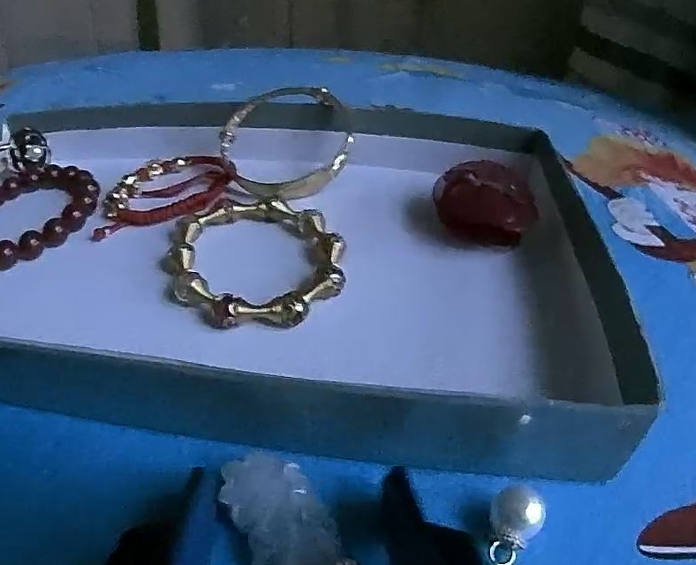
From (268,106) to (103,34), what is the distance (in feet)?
2.84

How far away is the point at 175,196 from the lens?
9.35 inches

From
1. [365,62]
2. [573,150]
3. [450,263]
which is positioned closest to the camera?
[450,263]

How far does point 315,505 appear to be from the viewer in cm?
11.5

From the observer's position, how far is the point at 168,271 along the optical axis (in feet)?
0.64

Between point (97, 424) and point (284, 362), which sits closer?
point (97, 424)

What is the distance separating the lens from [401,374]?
6.27 inches

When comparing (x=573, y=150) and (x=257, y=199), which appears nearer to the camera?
(x=257, y=199)

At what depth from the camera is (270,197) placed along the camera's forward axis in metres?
0.22

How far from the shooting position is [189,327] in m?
0.17

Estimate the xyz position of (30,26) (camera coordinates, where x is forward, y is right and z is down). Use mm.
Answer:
(882, -618, -547)

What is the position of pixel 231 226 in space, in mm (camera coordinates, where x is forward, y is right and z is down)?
(218, -47, -23)

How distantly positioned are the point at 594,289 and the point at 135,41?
0.99 metres

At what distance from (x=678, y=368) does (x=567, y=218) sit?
0.07 meters

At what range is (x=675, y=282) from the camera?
0.21m

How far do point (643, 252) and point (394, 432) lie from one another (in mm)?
176

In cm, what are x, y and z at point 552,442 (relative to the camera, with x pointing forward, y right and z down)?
(12.2, 5.0, 3.7)

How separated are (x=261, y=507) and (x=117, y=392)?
0.05 metres

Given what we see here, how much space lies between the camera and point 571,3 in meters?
0.80

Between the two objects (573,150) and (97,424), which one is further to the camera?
(573,150)

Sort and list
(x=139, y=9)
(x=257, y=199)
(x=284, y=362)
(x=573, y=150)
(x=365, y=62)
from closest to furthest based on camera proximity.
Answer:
(x=284, y=362) → (x=257, y=199) → (x=573, y=150) → (x=365, y=62) → (x=139, y=9)

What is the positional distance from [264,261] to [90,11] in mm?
959

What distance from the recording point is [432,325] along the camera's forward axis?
17.7cm
